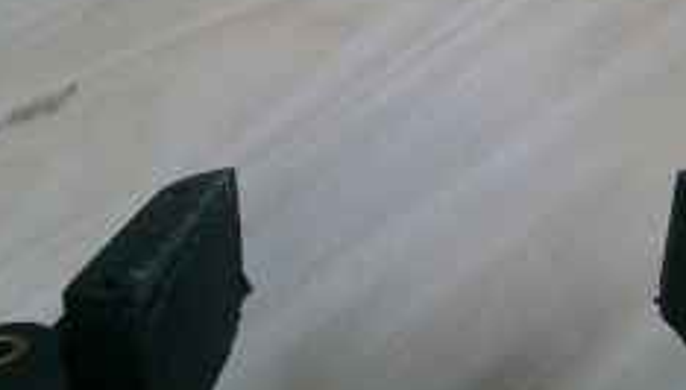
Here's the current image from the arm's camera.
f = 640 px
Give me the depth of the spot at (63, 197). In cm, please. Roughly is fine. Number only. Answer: 15
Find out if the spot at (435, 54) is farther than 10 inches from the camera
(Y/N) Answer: N
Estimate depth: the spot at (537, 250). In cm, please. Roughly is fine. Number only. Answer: 14
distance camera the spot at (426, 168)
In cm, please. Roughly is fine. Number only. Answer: 15
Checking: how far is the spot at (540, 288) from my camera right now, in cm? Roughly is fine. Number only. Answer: 13
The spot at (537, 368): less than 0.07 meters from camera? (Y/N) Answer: N
